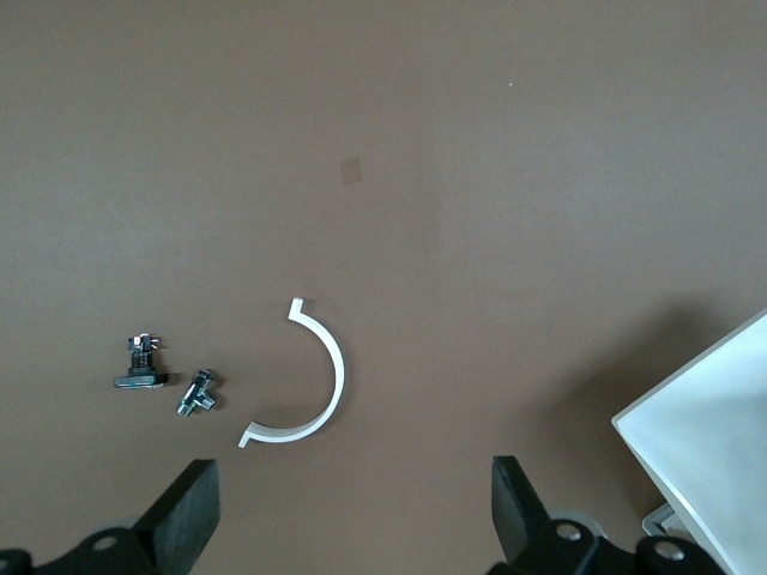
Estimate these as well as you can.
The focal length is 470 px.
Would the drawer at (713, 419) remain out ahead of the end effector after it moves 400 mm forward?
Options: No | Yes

No

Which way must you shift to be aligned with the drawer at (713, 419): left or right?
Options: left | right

right

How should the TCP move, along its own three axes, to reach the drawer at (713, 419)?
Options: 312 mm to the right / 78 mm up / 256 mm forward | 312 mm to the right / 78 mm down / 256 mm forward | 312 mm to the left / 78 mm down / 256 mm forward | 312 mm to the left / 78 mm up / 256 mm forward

312 mm to the right / 78 mm down / 256 mm forward

